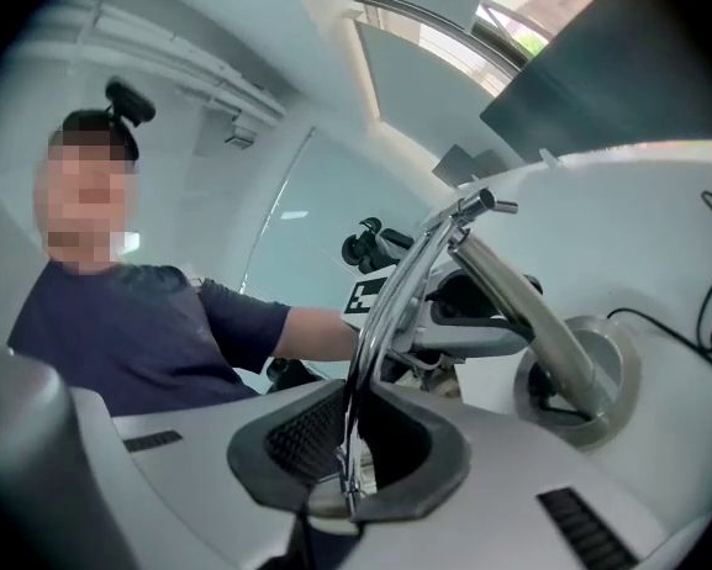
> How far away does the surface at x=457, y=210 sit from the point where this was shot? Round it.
~0.10 meters
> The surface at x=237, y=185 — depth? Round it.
~2.25 meters
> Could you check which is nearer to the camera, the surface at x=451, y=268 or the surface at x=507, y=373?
The surface at x=451, y=268
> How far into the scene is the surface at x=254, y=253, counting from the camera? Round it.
~2.59 meters
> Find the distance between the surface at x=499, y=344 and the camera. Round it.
~0.11 meters
